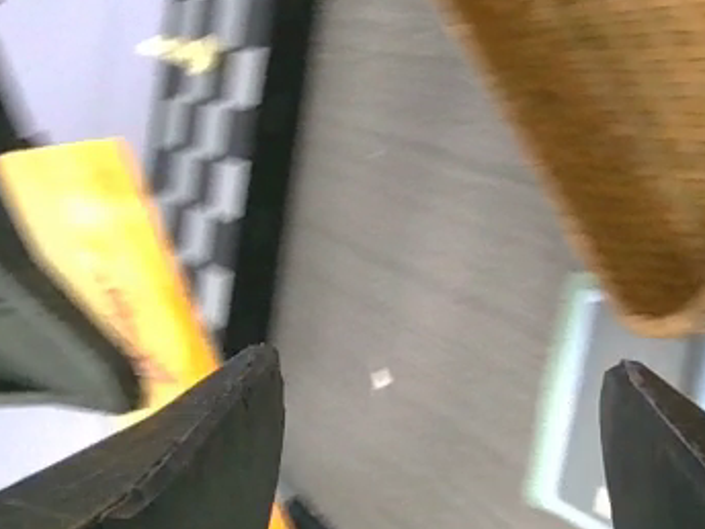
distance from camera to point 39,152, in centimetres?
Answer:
approx. 17.4 centimetres
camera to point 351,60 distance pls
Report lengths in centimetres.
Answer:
approx. 53.7 centimetres
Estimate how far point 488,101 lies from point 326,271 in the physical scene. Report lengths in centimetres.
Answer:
approx. 16.5 centimetres
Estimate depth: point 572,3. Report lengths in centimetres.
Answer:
approx. 38.3 centimetres
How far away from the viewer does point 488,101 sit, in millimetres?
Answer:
approx. 431 millimetres
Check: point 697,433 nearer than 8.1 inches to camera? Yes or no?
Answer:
yes
